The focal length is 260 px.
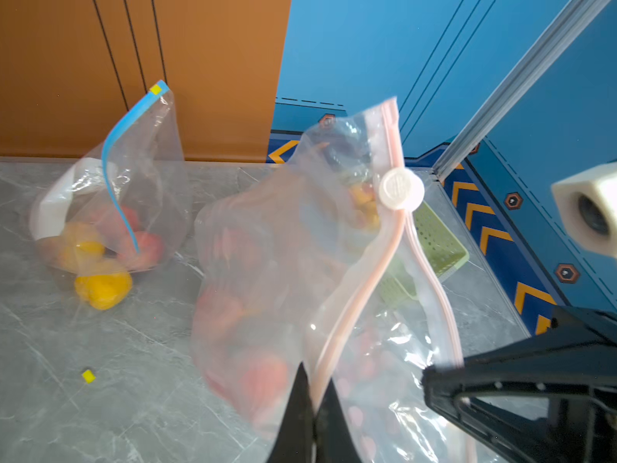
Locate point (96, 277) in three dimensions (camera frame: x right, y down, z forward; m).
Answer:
(-0.294, 0.061, 0.371)

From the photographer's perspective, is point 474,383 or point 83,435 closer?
point 474,383

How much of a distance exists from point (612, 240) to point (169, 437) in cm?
47.1

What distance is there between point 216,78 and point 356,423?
0.538 metres

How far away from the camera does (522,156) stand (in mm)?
648

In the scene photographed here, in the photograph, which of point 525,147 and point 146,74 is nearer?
point 146,74

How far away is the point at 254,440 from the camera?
37.4 cm

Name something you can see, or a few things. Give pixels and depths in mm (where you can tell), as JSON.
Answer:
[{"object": "blue zipper", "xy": [110, 144], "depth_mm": 319}, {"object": "white slider", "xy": [400, 187]}]

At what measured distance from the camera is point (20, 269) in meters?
0.408

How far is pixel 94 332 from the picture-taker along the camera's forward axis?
1.283ft

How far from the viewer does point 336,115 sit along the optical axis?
24.26 inches

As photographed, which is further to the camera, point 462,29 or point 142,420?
point 462,29

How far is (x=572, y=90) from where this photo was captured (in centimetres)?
54.9

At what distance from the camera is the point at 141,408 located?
36.2 cm

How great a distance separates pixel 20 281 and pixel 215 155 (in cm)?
38.9

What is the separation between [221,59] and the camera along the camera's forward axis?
46.0 centimetres

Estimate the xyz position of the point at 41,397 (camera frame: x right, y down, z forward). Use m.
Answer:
(-0.339, 0.198, 0.343)

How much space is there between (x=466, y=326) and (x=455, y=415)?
0.522m
